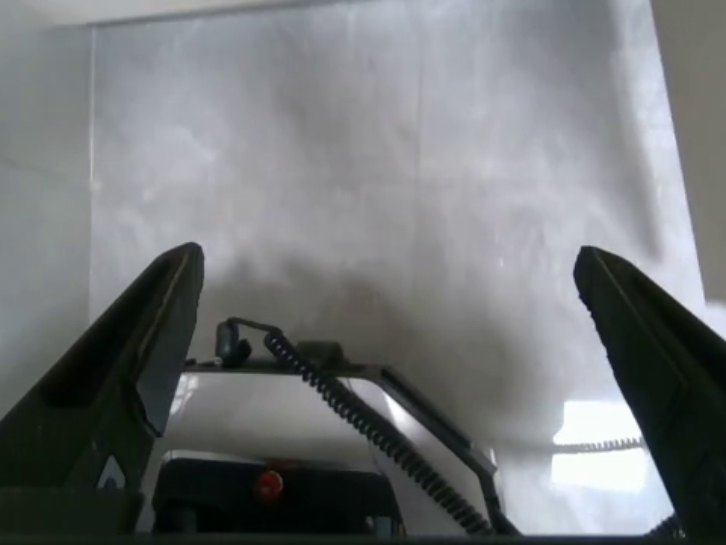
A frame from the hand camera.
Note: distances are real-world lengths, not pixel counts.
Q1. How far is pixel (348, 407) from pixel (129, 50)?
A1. 72.2 cm

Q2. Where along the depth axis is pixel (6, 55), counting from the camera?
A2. 67.9 cm

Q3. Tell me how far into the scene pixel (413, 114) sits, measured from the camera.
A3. 73.7 cm

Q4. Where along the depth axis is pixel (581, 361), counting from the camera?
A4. 69.9 cm

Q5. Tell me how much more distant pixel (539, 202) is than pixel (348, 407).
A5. 21.7 cm

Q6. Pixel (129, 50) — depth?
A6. 82.7 cm

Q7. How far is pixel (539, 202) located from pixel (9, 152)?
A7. 75.7 cm

